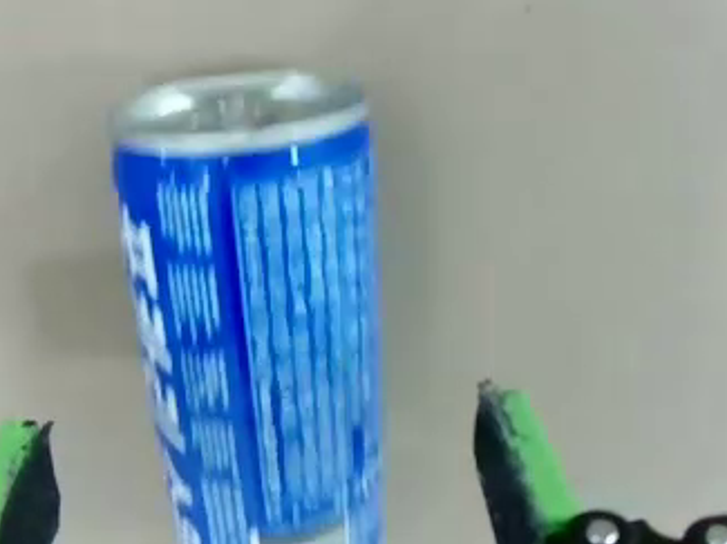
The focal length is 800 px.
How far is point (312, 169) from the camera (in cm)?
14.3
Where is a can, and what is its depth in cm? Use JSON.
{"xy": [242, 169], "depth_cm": 14.0}
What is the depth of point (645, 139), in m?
0.194
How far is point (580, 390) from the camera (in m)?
0.221
